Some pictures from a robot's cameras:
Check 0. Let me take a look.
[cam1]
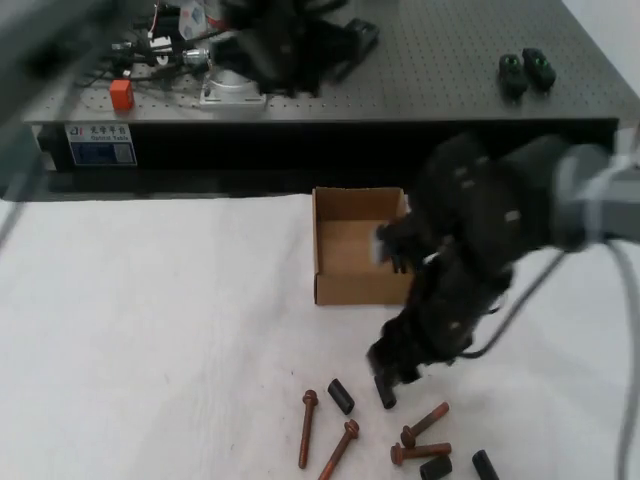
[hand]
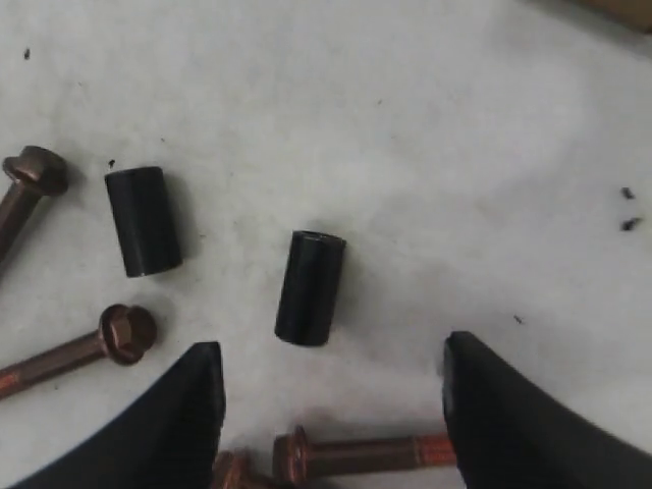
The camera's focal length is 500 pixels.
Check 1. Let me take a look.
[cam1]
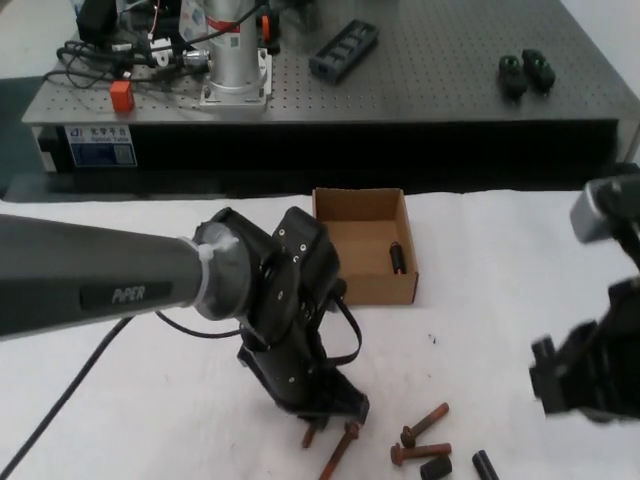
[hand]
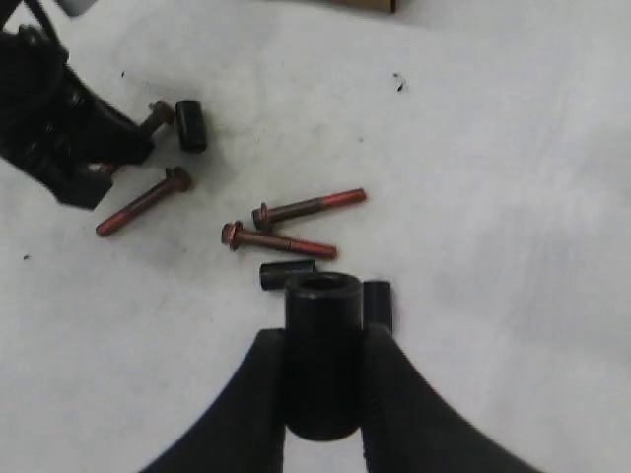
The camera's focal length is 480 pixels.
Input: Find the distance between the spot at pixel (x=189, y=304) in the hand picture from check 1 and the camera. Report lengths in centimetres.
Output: 31.1 cm
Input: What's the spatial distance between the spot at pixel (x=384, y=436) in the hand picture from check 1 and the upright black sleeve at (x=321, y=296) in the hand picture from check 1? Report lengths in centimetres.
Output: 3.0 cm
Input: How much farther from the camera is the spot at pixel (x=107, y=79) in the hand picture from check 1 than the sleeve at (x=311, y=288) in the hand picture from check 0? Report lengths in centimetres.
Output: 20.8 cm
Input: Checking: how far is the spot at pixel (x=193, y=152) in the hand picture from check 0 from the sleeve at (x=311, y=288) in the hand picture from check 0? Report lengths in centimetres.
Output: 6.1 cm
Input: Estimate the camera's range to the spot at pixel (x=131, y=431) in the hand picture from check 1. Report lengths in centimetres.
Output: 29.8 cm
